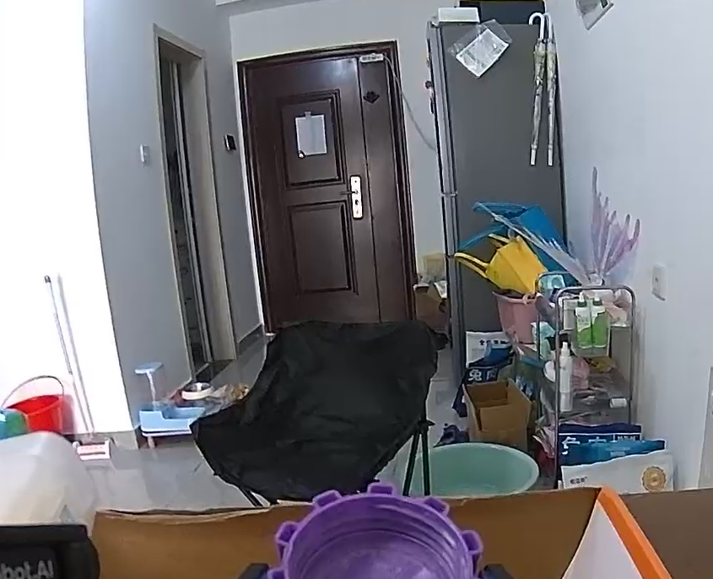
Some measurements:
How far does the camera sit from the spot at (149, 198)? It's about 3.10 m away.
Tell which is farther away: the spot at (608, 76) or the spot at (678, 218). the spot at (608, 76)
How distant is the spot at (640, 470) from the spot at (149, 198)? Best guess: 2.61 m.
